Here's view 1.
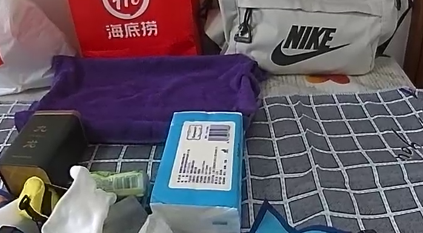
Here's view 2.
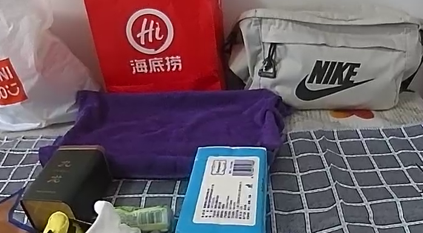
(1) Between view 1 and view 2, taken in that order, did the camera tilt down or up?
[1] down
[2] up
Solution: 2
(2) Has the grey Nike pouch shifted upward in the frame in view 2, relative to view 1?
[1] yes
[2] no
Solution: 2
